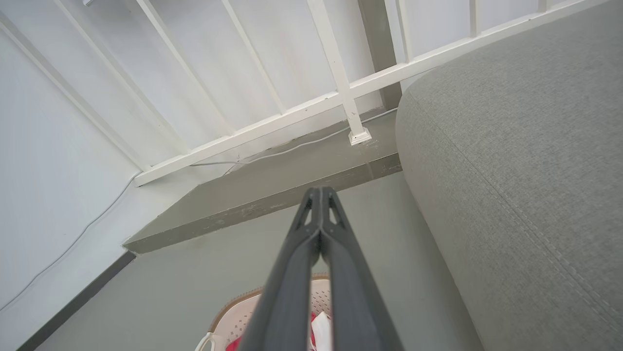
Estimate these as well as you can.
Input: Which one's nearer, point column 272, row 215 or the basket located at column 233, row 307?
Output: basket located at column 233, row 307
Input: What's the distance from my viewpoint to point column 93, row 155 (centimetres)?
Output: 80.7
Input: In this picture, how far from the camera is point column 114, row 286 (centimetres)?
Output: 88.3
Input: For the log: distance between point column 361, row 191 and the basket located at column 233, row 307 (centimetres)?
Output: 46.8
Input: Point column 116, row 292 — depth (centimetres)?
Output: 85.2
